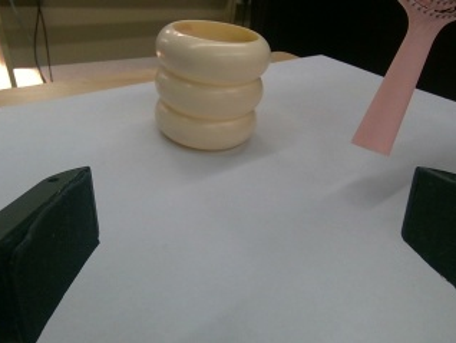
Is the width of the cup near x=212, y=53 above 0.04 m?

yes

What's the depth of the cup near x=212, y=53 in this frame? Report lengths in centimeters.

Approximately 24.1 cm.

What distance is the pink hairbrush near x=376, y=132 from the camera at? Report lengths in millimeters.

The depth is 228 mm.

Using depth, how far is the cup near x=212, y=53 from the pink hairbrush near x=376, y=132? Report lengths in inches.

Straight line: 5.4 in.

